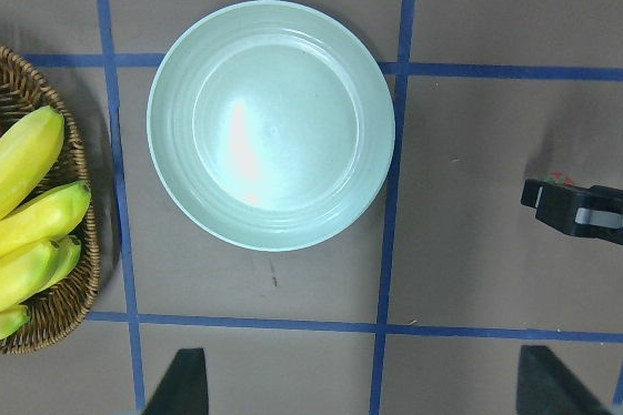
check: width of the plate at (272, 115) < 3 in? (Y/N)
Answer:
N
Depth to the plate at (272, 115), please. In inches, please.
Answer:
The depth is 16.7 in.
